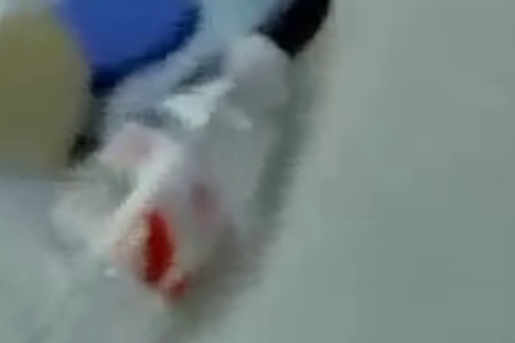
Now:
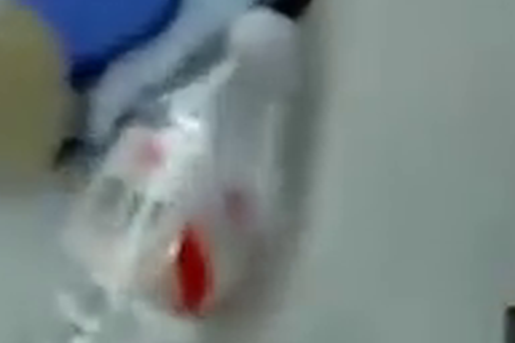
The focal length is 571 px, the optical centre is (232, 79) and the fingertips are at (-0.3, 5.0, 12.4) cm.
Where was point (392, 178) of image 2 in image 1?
[364, 192]
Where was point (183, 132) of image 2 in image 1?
[170, 134]
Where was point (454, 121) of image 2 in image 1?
[431, 145]
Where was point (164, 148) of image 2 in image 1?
[151, 145]
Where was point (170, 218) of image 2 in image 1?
[145, 203]
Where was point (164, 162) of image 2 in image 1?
[149, 156]
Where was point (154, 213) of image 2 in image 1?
[132, 197]
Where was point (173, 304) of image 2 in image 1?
[138, 276]
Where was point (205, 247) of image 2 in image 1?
[171, 235]
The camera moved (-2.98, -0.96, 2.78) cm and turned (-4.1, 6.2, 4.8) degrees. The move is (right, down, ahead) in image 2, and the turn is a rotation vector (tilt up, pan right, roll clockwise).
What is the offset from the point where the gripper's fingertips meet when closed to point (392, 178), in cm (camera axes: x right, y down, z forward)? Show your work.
Match in image 1: (364, 192)
Lens distortion: small
With the camera's turn undone = (364, 192) rotated by (4.1, -6.2, -4.8) degrees = (306, 140)
Disparity in x = 306 - 392 = -86 px
Pixels from centre = 306 - 232 = 74 px
Depth = (focal length × move right - pixels from centre × move ahead) / disparity = (571 × (-2.98) - 74 × 2.78) / (-86) = (-1701.58 - 205.72) / (-86) = -1907.3 / (-86) = 22.2 cm
Right of the camera ≈ 6.5 cm
Down from the camera ≈ 4.0 cm
Offset = (right, down, depth) - fingertips = (6.5, 4.0, 22.2) - (-0.3, 5.0, 12.4) = (6.8, -1.0, 9.8) cm
Is that point where the fingertips would close? no
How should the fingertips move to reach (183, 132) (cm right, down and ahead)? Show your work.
Match in image 1: (170, 134)
Lens distortion: small
With the camera's turn undone = (170, 134) rotated by (4.1, -6.2, -4.8) degrees = (110, 101)
Disparity in x = 110 - 183 = -73 px
Pixels from centre = 110 - 232 = -122 px
Depth = (focal length × move right - pixels from centre × move ahead) / disparity = (571 × (-2.98) - (-122) × 2.78) / (-73) = (-1701.58 - (-339.16)) / (-73) = -1362.42 / (-73) = 18.7 cm
Right of the camera = (x - centre x) × depth / focal length = (183 - 232) × 18.7 / 571 = -1.6 cm
Down from the camera = (y - centre y) × depth / focal length = (132 - 79) × 18.7 / 571 = 1.7 cm
Offset = (right, down, depth) - fingertips = (-1.6, 1.7, 18.7) - (-0.3, 5.0, 12.4) = (-1.3, -3.3, 6.3) cm
Is that point where the fingertips would close? no
